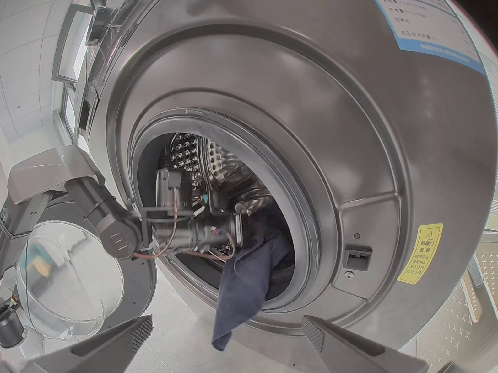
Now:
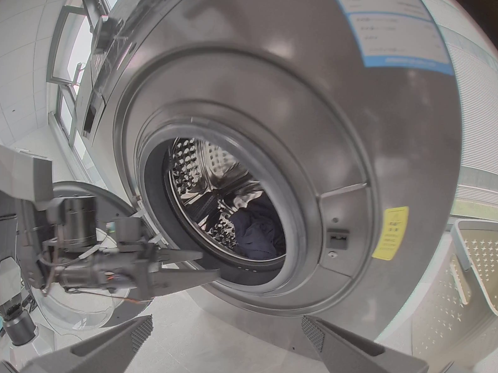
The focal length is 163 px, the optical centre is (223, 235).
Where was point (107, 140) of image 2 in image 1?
[100, 137]
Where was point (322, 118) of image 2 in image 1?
[349, 107]
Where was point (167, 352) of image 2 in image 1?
[160, 361]
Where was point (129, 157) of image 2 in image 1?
[122, 156]
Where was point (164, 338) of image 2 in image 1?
[158, 347]
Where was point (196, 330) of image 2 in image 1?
[192, 340]
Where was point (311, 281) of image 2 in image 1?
[319, 302]
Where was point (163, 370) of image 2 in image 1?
out of view
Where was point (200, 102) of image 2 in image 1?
[197, 89]
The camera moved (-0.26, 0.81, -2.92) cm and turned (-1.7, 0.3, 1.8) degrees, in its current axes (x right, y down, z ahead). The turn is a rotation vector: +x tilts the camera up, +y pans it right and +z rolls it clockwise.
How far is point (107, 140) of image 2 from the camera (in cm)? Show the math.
Same point in image 1: (100, 137)
Lens distortion: too large to triangulate
Estimated depth ≈ 25.9 cm
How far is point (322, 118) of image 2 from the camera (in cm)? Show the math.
Same point in image 1: (349, 107)
Lens distortion: too large to triangulate
Estimated depth ≈ 8.7 cm
